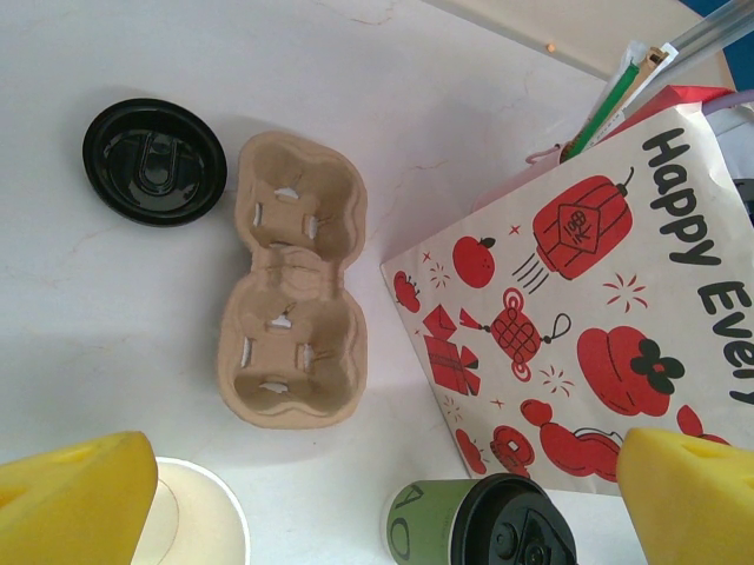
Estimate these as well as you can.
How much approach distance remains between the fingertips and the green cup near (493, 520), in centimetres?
11.0 cm
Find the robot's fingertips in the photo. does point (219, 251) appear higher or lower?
Higher
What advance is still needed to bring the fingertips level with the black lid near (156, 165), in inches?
10.3 in
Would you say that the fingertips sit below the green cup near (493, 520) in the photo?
No
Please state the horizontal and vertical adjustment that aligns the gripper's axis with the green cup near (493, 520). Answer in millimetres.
Right 64 mm, down 167 mm
